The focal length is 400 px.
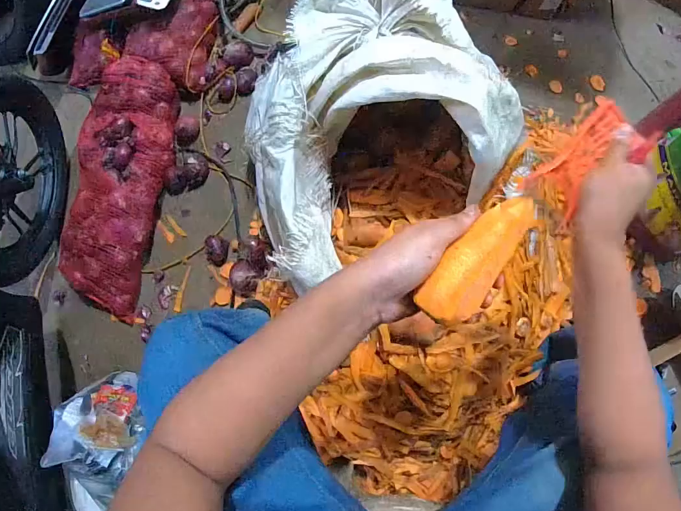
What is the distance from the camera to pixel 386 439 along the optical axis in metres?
0.60

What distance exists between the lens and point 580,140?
27.3cm

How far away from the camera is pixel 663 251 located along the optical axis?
0.76 meters

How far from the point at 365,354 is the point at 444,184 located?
32.1 cm

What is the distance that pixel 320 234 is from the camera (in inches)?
25.02

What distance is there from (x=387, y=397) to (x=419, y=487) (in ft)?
1.05

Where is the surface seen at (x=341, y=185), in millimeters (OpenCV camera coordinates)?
(0, -128, 726)

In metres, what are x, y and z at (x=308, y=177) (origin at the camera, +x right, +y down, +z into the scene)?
(-0.053, -0.125, 0.639)

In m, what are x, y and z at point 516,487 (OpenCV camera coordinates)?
(0.169, 0.238, 0.325)

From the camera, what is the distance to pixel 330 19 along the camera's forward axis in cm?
54.4

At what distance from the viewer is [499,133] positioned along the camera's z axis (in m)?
0.50

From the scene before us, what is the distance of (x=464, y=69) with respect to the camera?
45.1cm

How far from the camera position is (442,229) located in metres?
0.27

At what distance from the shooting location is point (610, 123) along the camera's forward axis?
0.27 meters
